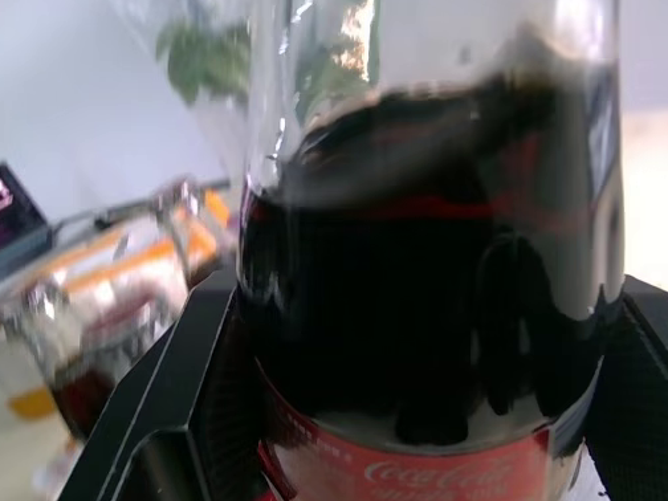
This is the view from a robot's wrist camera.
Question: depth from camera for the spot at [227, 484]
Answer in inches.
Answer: 2.5 inches

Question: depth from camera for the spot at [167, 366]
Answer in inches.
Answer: 2.5 inches

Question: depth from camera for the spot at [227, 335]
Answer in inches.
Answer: 2.7 inches

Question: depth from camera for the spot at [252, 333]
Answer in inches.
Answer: 2.7 inches

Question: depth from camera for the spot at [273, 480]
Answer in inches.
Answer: 3.1 inches

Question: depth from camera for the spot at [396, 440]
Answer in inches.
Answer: 2.4 inches

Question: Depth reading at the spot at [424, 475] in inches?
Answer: 2.4 inches

